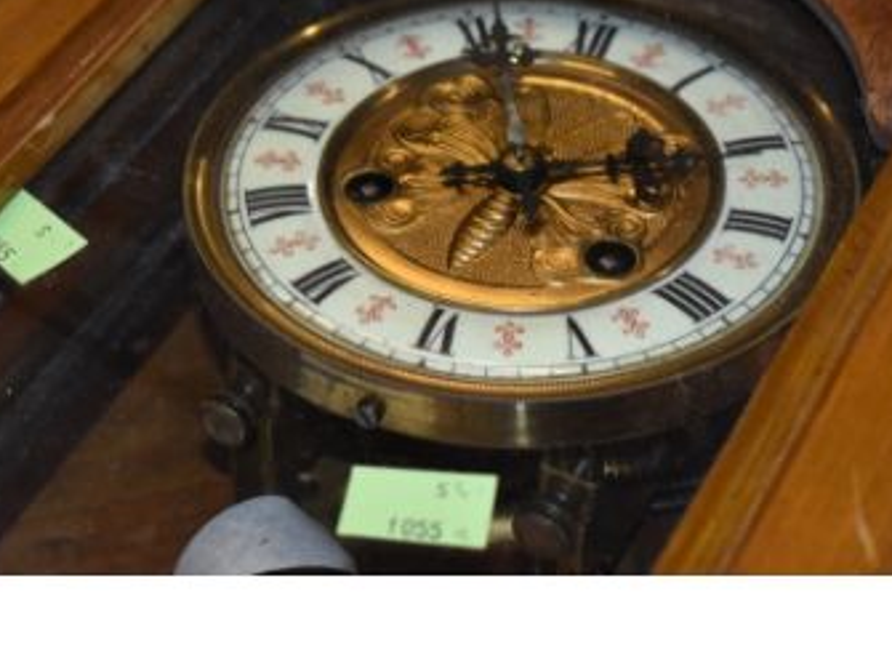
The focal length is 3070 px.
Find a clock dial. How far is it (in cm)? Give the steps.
Pixel: (509, 195)
Endpoints: (190, 195), (824, 201)
Size in pixels = √((824 − 190)² + (201 − 195)²) = 634 px
Physical size ≈ 17.1 cm
Distance = focal length × physical size ÷ size in pixels = 3070 × 17.1 ÷ 634 = 82.8 cm
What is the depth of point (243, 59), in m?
0.889
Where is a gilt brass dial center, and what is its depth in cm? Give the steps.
Pixel: (512, 187)
Endpoints: (326, 187), (720, 182)
Size in pixels = √((720 − 326)² + (187 − 182)²) = 394 px
Physical size ≈ 10.7 cm
Distance = focal length × physical size ÷ size in pixels = 3070 × 10.7 ÷ 394 = 83.4 cm
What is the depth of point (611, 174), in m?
0.833
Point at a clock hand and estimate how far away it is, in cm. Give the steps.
Pixel: (613, 166)
Endpoints: (443, 179), (709, 158)
Size in pixels = √((709 − 443)² + (179 − 158)²) = 267 px
Physical size ≈ 7.2 cm
Distance = focal length × physical size ÷ size in pixels = 3070 × 7.2 ÷ 267 = 82.8 cm
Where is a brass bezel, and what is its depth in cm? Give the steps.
Pixel: (499, 398)
Endpoints: (206, 270), (808, 286)
Size in pixels = √((808 − 206)² + (286 − 270)²) = 602 px
Physical size ≈ 15.1 cm
Distance = focal length × physical size ÷ size in pixels = 3070 × 15.1 ÷ 602 = 77.0 cm
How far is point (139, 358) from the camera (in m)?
0.848
